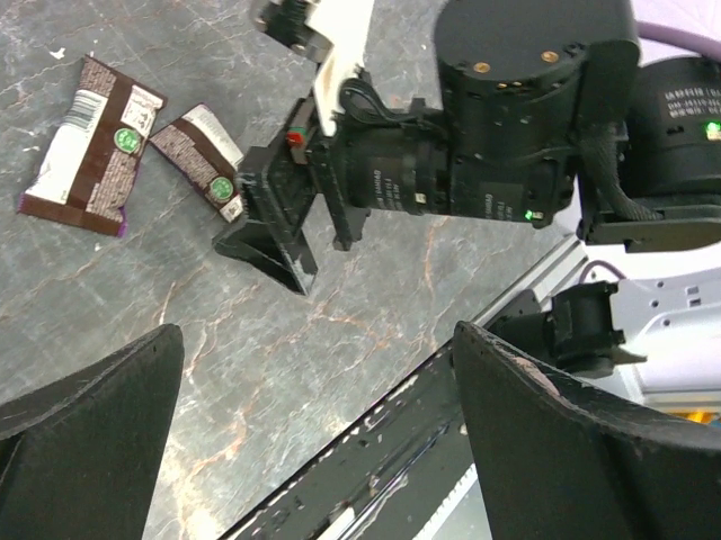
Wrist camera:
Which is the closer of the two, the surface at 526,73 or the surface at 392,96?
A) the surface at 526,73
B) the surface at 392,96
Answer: A
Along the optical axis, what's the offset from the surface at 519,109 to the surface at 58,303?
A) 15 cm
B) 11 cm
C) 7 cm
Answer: B
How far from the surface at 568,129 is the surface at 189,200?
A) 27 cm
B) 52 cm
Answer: A
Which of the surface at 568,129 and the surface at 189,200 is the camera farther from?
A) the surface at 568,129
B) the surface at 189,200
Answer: B
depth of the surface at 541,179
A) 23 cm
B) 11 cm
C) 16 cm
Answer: A
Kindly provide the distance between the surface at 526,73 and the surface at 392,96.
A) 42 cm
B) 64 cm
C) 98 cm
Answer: A
